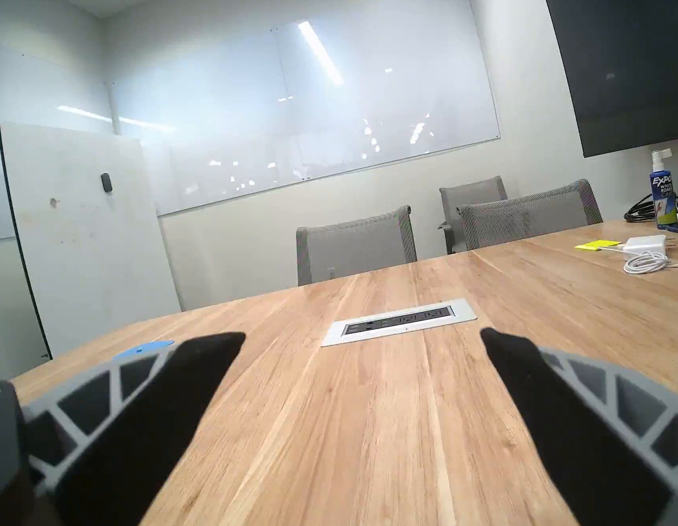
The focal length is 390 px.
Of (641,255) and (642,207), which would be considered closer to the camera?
(641,255)

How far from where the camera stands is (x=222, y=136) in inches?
121.37

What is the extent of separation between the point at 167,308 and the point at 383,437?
9.804ft

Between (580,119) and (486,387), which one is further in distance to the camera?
(580,119)

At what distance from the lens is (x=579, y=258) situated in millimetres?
766

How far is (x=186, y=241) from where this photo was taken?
3.281 metres

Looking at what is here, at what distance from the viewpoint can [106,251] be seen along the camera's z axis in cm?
248.4

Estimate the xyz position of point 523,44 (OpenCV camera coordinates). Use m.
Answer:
(1.018, -1.208, 1.923)

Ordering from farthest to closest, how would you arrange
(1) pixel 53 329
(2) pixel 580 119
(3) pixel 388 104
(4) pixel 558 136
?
(3) pixel 388 104 → (1) pixel 53 329 → (4) pixel 558 136 → (2) pixel 580 119

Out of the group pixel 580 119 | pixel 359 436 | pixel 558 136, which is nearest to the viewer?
pixel 359 436

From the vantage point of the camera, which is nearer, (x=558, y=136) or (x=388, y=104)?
(x=558, y=136)

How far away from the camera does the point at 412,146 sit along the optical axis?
2854 millimetres

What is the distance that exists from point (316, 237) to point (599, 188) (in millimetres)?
1231

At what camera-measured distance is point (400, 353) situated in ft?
1.707

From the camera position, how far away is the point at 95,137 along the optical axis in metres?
2.492

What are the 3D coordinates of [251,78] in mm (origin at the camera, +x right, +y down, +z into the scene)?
(-712, -1467, 2969)

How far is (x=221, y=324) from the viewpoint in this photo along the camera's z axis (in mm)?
937

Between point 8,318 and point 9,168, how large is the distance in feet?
2.769

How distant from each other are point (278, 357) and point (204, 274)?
288.2cm

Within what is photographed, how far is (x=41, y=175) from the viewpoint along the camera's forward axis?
204.8 cm

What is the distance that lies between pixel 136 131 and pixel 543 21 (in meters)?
3.159

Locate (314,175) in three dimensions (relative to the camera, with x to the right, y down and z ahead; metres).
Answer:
(-0.195, -0.689, 3.011)

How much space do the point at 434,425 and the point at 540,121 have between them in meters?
2.132
